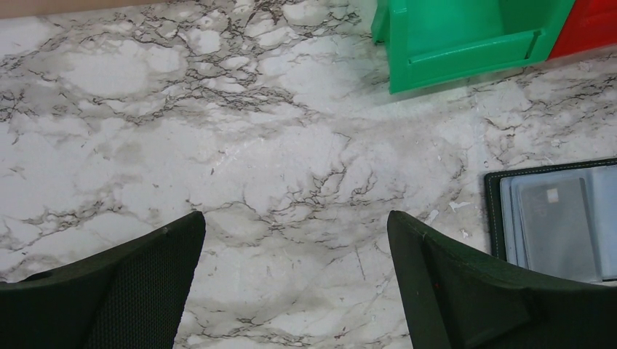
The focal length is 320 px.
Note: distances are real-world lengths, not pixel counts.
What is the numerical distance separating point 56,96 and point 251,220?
0.218 meters

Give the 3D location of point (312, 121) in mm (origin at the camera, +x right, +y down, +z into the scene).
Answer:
(1, -51, 280)

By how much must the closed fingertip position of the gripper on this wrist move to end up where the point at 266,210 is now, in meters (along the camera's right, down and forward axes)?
(-0.033, 0.010, 0.136)

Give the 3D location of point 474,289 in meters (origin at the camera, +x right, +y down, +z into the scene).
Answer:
(0.038, 0.026, 0.073)

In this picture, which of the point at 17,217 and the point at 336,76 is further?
the point at 17,217

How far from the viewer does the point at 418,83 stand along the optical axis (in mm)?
242

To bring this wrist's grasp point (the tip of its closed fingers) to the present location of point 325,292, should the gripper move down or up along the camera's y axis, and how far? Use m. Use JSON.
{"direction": "down", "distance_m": 0.085}

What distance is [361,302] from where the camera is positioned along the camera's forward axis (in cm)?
28.3

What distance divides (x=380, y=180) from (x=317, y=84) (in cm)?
10.1

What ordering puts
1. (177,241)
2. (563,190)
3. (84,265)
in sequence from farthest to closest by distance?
1. (563,190)
2. (177,241)
3. (84,265)

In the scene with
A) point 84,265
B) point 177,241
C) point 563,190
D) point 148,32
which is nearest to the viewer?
point 84,265

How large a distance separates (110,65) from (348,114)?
224 millimetres

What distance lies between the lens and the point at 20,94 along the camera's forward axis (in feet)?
0.968

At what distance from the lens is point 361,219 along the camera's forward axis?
0.920ft

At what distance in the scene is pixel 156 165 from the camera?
0.950 ft

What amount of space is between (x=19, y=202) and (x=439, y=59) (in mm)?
395

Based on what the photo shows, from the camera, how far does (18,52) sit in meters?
0.293

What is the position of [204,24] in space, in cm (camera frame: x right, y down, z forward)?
(-9.7, -13.9, 28.2)

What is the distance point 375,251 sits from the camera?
0.921 feet

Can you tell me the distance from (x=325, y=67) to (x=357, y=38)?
0.037 m

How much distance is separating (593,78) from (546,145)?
67 millimetres

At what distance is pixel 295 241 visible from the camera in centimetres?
28.5

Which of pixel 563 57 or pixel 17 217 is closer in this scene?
pixel 563 57

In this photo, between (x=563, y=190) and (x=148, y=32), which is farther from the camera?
(x=148, y=32)

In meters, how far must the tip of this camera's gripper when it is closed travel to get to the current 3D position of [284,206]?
0.136

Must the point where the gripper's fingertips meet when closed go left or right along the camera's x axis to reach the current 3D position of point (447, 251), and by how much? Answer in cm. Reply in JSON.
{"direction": "right", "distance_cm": 4.8}

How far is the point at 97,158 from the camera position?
0.960 feet
